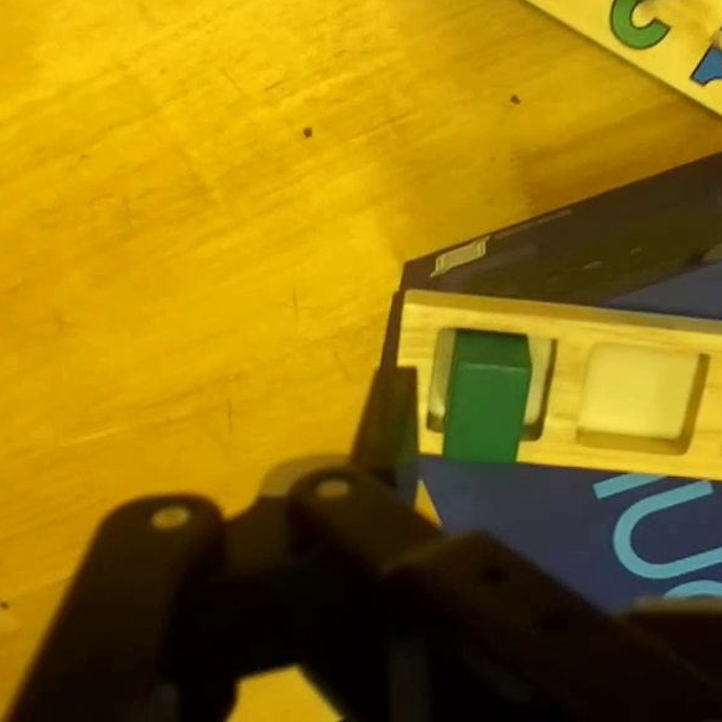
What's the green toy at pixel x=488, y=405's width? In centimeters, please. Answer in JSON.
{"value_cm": 2.5}
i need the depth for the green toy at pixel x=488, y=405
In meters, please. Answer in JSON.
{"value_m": 0.282}
